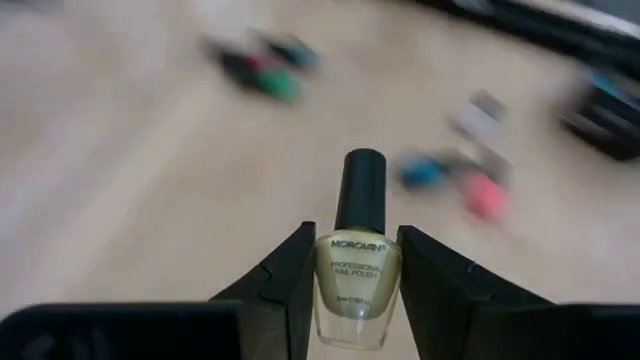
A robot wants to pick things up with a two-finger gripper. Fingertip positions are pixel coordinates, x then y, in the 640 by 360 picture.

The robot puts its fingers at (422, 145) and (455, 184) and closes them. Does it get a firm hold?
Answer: No

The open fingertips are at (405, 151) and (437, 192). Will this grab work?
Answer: Yes

